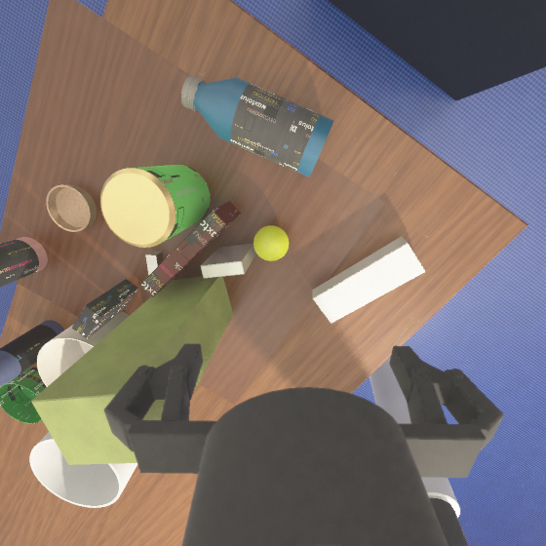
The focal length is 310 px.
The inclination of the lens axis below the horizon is 68°.
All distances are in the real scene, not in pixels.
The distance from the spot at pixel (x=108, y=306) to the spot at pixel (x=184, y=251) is 0.135 meters.
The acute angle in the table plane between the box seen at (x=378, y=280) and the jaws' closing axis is 37°.
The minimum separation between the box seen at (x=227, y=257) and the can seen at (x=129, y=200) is 0.042 meters.
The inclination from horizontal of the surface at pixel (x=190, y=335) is 90°.
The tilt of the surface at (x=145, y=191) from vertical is 90°.
